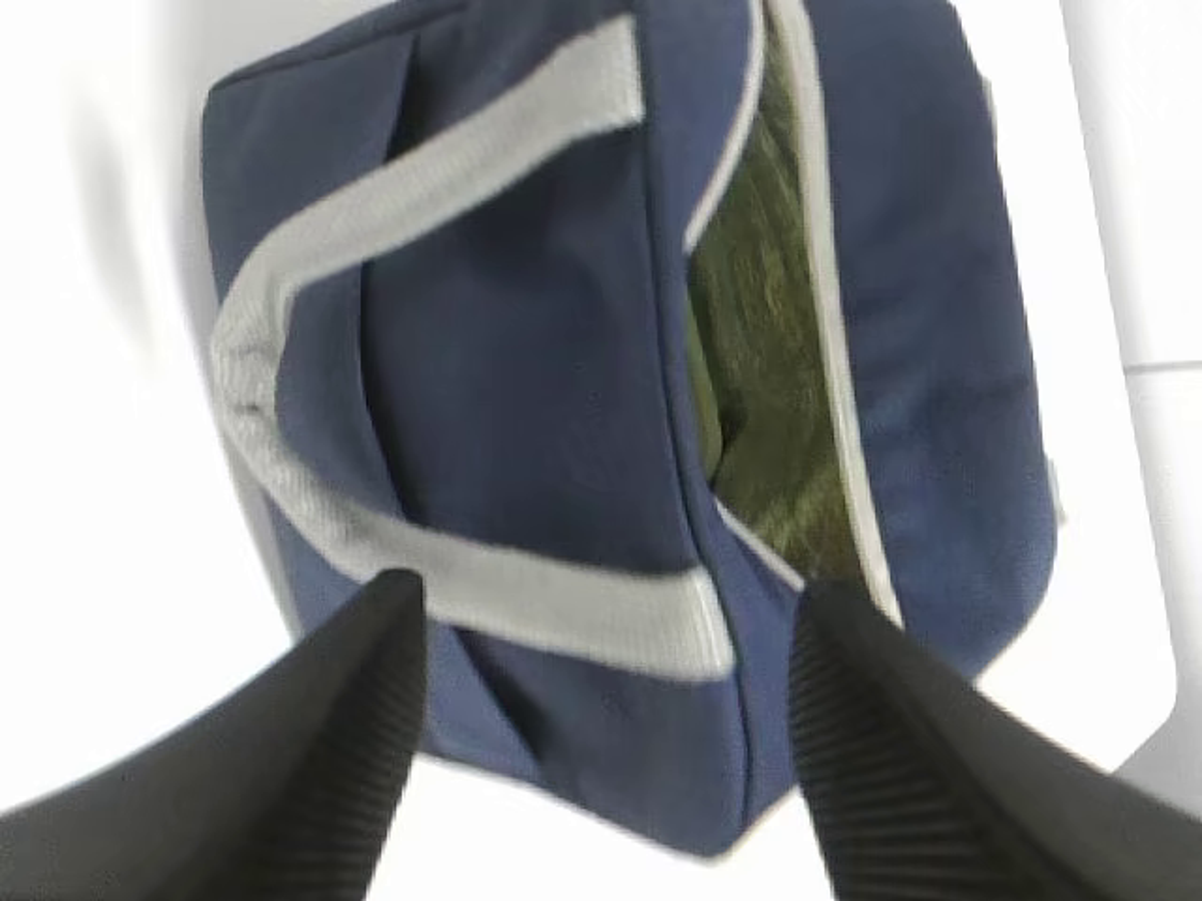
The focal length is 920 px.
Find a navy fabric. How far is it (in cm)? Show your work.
Pixel: (928, 273)
Edges: (852, 343), (1025, 318)
Span in the image = √((1025 - 852)² + (343 - 318)²) = 175 px
Real span ≈ 4.8 cm
Distance = focal length × real span / span in the image = 920 × 4.8 / 175 = 25.2 cm
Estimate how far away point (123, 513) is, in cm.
31.1
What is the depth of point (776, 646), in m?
0.172
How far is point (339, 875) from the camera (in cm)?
8.5
